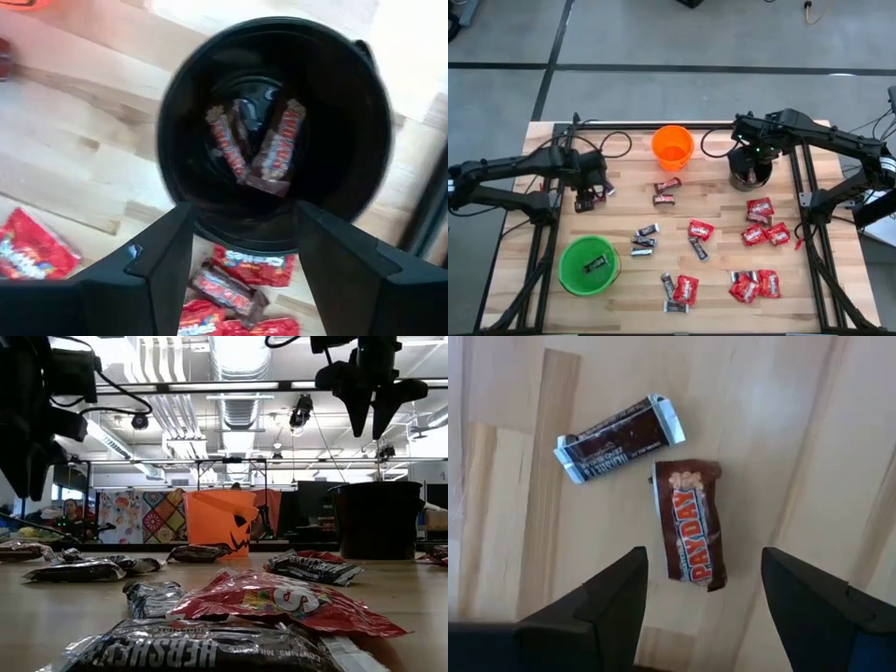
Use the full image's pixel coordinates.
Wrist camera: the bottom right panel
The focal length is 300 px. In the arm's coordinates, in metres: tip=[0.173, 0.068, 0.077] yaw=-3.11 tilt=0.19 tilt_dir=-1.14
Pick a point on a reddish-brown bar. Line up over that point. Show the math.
Reddish-brown bar: pixel (694, 538)
Going straight down, the gripper lands at: (704, 521)
Offset right in the picture ≈ -0.005 m
Offset up in the picture ≈ -0.011 m
Picture right, in the arm's axes = (cos(yaw), sin(yaw)) = (cos(-3.11), sin(-3.11)) = (-1.000, -0.032)
Picture up, in the arm's axes = (-sin(yaw), cos(yaw)) = (0.032, -1.000)
Move = offset right · picture right + offset up · picture up = -0.005 · (-1.000, -0.032) + (-0.011) · (0.032, -1.000) = (0.005, 0.011) m
Goal = tip + move = (0.173, 0.068) + (0.005, 0.011) = (0.178, 0.079) m
Distance to move = √(0.005² + 0.011²) = 0.012 m
Lined up to begin with (within 0.02 m)? 0.012 < 0.02, so yes
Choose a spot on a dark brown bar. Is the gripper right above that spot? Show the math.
Dark brown bar: pixel (621, 439)
Going straight down, the gripper lands at: (704, 521)
Offset right in the picture ≈ -0.049 m
Offset up in the picture ≈ 0.046 m
Picture right, in the arm's axes = (cos(yaw), sin(yaw)) = (cos(-3.11), sin(-3.11)) = (-1.000, -0.032)
Picture up, in the arm's axes = (-sin(yaw), cos(yaw)) = (0.032, -1.000)
Move = offset right · picture right + offset up · picture up = -0.049 · (-1.000, -0.032) + 0.046 · (0.032, -1.000) = (0.050, -0.044) m
Goal = tip + move = (0.173, 0.068) + (0.050, -0.044) = (0.223, 0.024) m
Distance to move = √(0.050² + (-0.044)²) = 0.067 m
Lined up (within 0.02 m)? 0.067 ≥ 0.02, so no
